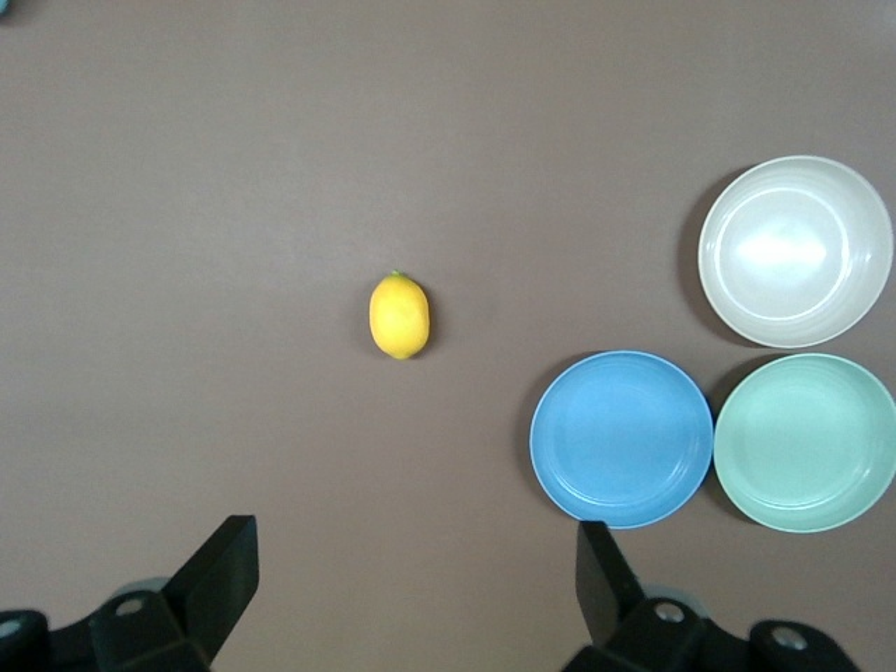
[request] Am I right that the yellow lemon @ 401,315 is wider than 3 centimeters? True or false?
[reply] True.
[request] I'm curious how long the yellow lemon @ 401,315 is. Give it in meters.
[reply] 0.090 meters.
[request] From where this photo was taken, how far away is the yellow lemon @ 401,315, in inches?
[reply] 21.5 inches.
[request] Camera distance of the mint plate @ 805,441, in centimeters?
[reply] 59.6 centimeters.
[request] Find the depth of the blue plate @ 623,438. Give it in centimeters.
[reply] 60.5 centimeters.
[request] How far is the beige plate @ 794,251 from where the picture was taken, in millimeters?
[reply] 575 millimeters.
